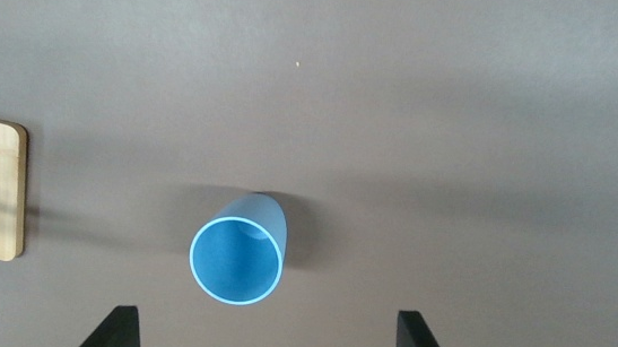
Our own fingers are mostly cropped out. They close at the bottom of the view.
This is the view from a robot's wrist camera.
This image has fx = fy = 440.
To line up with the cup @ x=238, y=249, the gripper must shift left.
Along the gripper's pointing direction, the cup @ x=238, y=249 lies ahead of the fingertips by 11 in.
